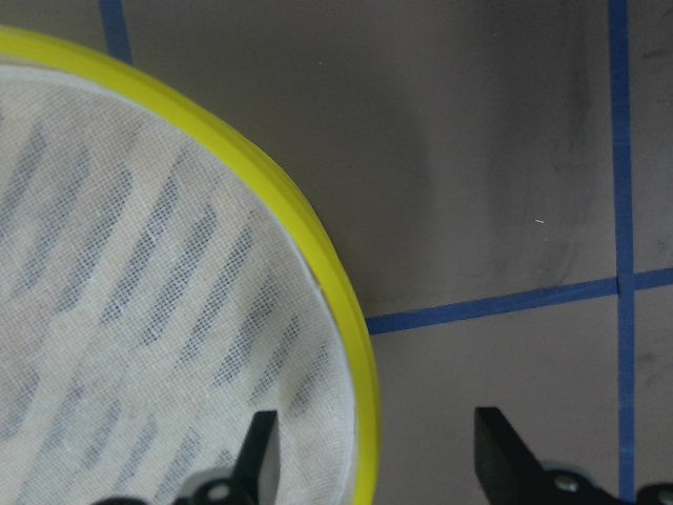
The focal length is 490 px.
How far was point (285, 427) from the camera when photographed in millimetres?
170

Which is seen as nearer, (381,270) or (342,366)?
(342,366)

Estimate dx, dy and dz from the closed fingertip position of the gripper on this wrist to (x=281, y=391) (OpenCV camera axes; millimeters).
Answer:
(-32, -11, 7)

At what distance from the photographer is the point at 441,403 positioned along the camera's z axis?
270mm

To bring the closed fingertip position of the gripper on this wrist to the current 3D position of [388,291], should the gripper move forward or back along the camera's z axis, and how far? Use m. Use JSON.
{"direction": "forward", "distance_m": 0.095}

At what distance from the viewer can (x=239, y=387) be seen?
166 millimetres

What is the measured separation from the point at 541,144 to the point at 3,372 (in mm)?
248

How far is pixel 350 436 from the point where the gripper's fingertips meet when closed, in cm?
0.8

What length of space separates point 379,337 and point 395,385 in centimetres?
3.0

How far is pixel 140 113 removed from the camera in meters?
0.142

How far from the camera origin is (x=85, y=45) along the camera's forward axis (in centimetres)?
21.8

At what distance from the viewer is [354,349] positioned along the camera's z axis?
5.42 inches

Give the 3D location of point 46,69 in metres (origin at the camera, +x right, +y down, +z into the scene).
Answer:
(-0.082, -0.050, 0.134)

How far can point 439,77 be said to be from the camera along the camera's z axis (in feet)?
0.775

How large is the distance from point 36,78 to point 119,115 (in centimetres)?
2.4

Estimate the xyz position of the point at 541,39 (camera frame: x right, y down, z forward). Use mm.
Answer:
(97, -103, 238)

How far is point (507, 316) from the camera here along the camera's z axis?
264mm

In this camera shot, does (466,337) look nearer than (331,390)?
No

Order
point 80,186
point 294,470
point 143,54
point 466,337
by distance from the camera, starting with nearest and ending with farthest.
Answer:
point 80,186 → point 294,470 → point 143,54 → point 466,337

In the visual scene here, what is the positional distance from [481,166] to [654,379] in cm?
16.5

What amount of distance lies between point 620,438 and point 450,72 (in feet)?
0.763

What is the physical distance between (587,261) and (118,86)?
0.787 feet

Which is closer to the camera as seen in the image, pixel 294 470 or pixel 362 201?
pixel 294 470

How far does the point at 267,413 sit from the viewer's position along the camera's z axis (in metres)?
0.149

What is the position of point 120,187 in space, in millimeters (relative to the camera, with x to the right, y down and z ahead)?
(-69, -19, 150)

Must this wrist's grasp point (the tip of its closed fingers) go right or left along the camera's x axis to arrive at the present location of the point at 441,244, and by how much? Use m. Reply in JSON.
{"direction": "right", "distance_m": 0.040}

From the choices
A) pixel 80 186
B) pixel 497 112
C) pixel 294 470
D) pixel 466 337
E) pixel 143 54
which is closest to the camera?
pixel 80 186
